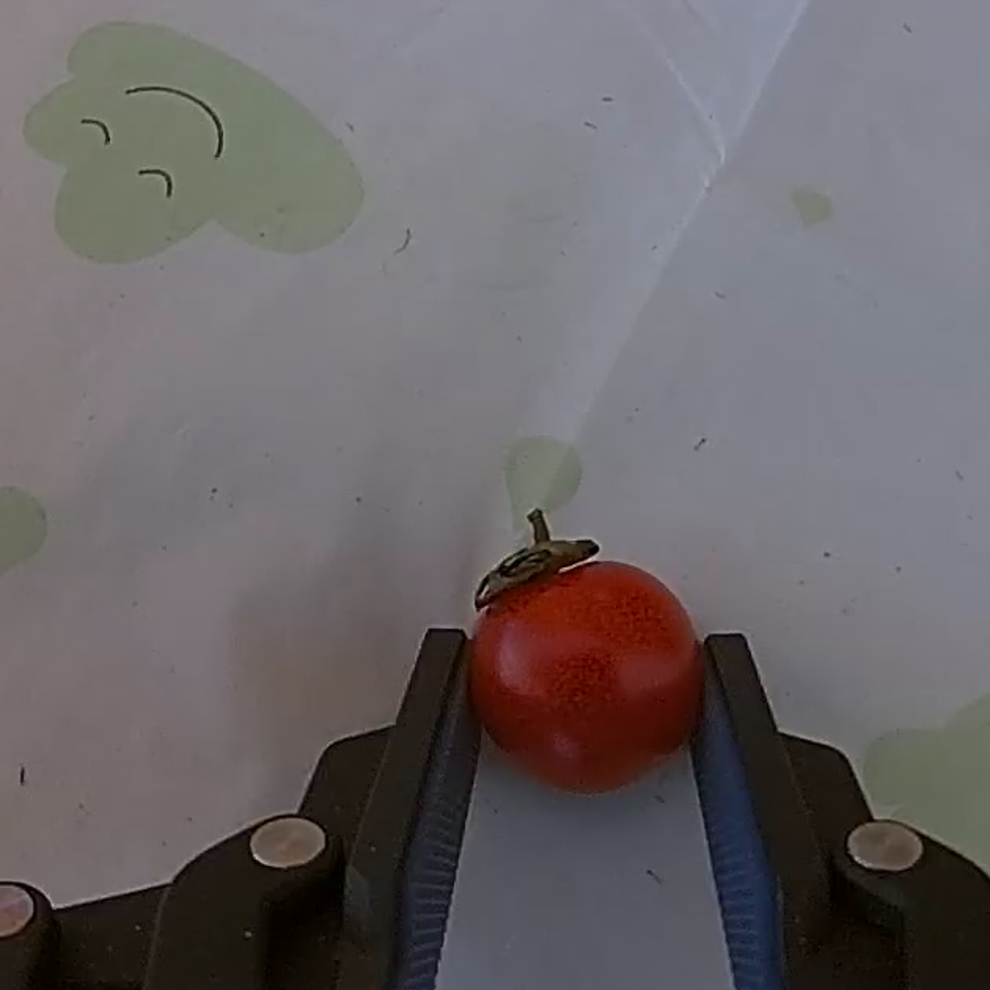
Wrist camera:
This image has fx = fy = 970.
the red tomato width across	3.0 cm
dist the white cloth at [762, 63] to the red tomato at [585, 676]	11.2 cm
